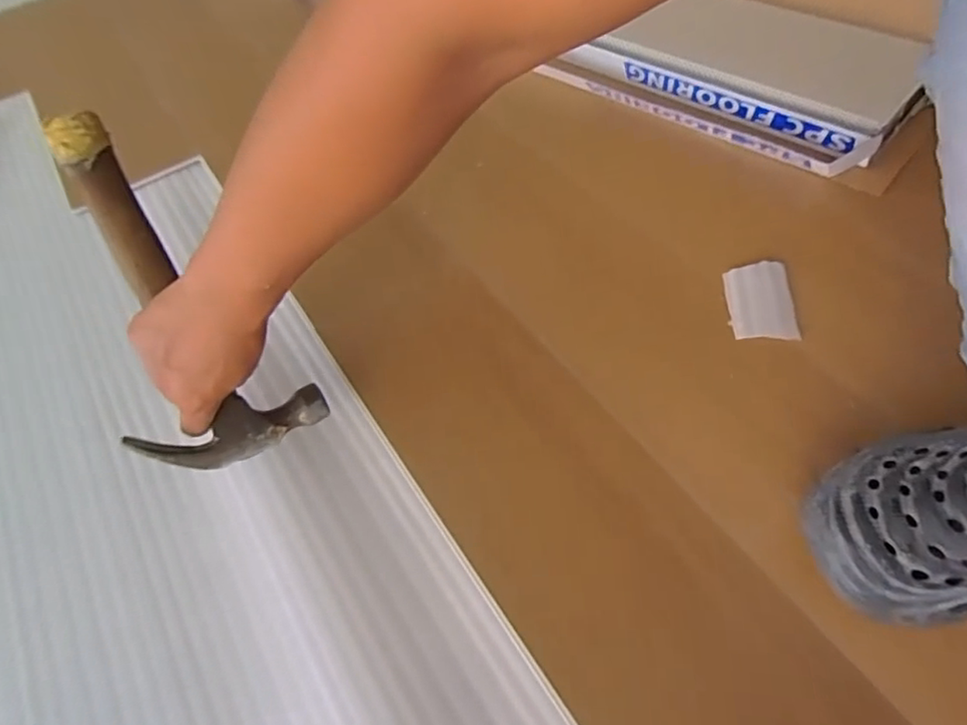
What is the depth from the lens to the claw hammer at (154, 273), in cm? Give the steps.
Opposite edges: (42, 124), (292, 430)
Real span across the view ≈ 30.0 cm
Span in the image = √((292 - 42)² + (430 - 124)²) = 395 px
Focal length ≈ 590 px
Depth = focal length × real span / span in the image = 590 × 30.0 / 395 = 44.8 cm
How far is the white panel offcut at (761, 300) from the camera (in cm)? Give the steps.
Opposite edges: (762, 260), (762, 338)
Real span across the view ≈ 7.7 cm
Span in the image = 338 - 260 = 78 px
Depth = focal length × real span / span in the image = 590 × 7.7 / 78 = 58.2 cm
